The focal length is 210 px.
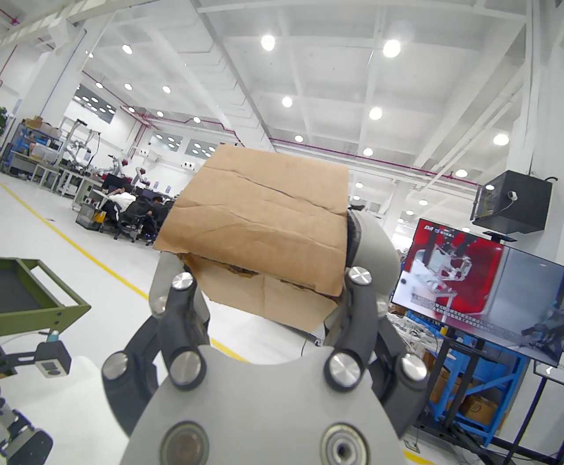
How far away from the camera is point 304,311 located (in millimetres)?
104

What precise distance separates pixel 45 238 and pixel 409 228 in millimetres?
8552

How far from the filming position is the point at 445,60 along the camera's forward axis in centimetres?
269.4

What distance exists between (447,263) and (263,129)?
5.561 metres

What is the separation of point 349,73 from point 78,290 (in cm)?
500.6

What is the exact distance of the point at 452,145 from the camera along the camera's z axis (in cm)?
400.8

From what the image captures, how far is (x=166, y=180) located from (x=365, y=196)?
6551 mm

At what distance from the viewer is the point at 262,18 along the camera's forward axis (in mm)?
3224

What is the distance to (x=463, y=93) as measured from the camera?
2.963 meters

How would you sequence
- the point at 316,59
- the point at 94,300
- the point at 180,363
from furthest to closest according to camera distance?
the point at 316,59, the point at 94,300, the point at 180,363

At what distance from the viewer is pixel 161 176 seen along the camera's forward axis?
6935mm

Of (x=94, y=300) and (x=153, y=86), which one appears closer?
(x=94, y=300)

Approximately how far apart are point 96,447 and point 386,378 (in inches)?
26.99

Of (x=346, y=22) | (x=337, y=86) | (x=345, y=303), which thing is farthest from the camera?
(x=337, y=86)

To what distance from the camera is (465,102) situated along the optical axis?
3.076 metres

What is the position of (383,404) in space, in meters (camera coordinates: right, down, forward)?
(0.035, 0.055, 0.060)

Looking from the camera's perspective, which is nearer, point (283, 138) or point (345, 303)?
point (345, 303)

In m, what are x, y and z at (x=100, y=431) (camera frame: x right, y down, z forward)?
(-0.388, 0.477, 0.444)

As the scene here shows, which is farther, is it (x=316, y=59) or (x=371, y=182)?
(x=371, y=182)

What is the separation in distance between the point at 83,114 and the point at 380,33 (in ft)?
27.620

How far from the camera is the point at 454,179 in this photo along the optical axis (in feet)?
15.104

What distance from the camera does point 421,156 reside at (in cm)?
450.1

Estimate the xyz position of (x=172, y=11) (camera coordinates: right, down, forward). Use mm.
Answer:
(-1615, -3650, 3301)
